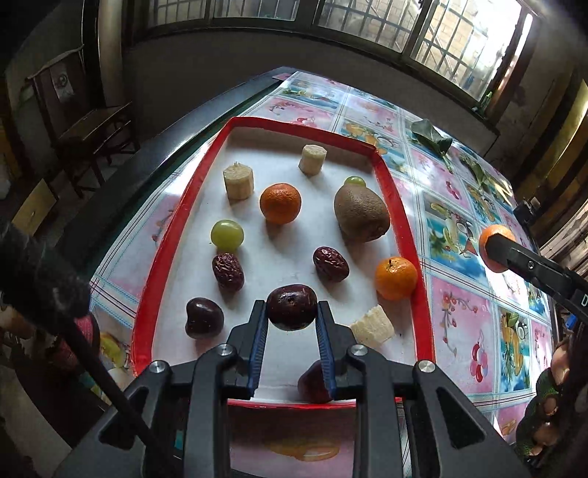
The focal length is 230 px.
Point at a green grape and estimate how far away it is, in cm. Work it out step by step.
Location: (227, 234)
Edges: (215, 223), (238, 246)
Size in the image = √((238 - 215)² + (246 - 223)²) = 33 px
Real size ≈ 2.5 cm
Distance = focal length · real size / size in the image = 230 · 2.5 / 33 = 17.4 cm
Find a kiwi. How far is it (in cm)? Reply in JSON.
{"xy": [362, 214], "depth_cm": 18.3}
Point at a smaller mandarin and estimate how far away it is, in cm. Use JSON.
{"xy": [397, 276], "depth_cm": 16.2}
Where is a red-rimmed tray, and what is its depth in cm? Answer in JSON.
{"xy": [272, 254], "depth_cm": 18.5}
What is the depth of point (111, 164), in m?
1.176
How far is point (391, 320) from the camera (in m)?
0.174
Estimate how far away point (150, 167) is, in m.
0.214
